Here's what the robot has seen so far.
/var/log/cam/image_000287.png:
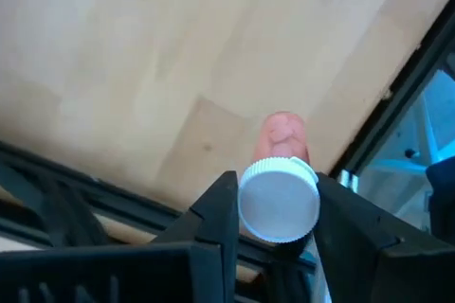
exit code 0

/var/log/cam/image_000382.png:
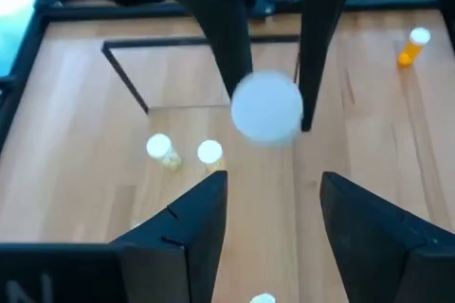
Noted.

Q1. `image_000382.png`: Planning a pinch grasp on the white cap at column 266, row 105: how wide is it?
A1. 2.7 cm

